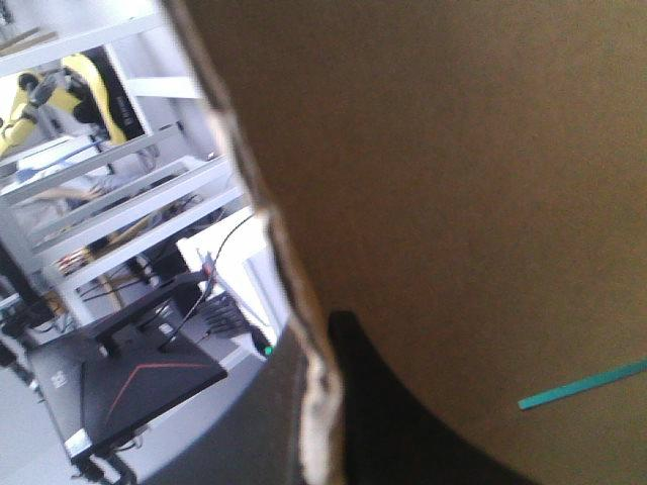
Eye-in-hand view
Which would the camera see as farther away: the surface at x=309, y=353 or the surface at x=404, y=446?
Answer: the surface at x=309, y=353
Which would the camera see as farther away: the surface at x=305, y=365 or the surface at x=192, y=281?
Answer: the surface at x=192, y=281
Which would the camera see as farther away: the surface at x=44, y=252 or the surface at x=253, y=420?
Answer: the surface at x=44, y=252
